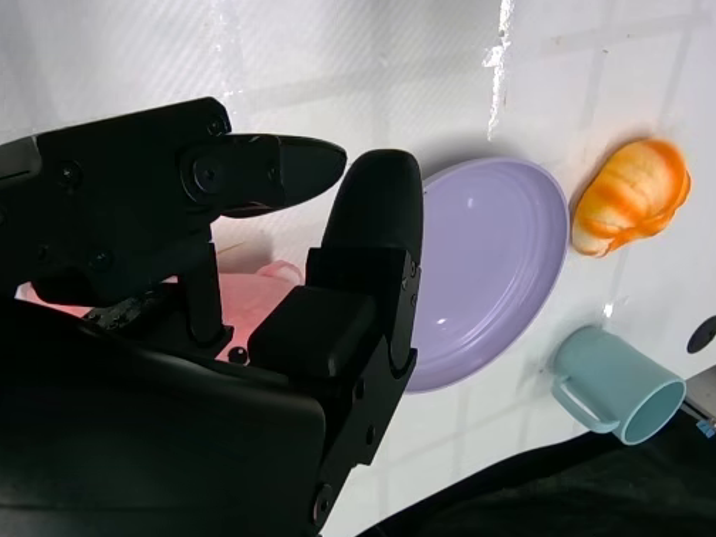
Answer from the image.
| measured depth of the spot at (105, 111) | 26.3 cm |
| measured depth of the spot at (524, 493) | 89.4 cm |
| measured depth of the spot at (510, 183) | 40.4 cm |
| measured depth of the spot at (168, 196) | 8.5 cm |
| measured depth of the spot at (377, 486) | 52.3 cm |
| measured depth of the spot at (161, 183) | 8.4 cm |
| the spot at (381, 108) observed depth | 33.6 cm |
